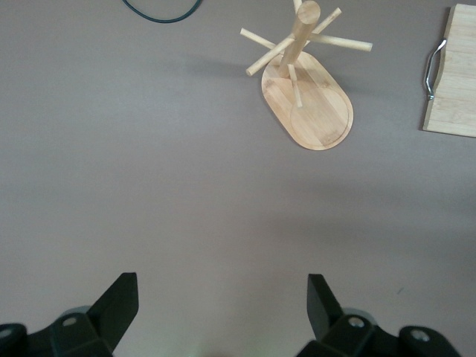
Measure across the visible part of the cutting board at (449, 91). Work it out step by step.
Actual span ≈ 22.6 cm
Edges: (449, 15), (449, 133)
Span in pixels = 133 - 15 = 118 px
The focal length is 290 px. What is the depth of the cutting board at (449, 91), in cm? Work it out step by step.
Distance from the camera = focal length * actual span / span in pixels = 290 * 22.6 / 118 = 55.5 cm
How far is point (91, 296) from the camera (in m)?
0.684
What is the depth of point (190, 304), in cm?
67.6
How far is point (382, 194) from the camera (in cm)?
62.0
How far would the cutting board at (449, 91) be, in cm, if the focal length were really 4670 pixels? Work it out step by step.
Distance from the camera = focal length * actual span / span in pixels = 4670 * 22.6 / 118 = 894.4 cm
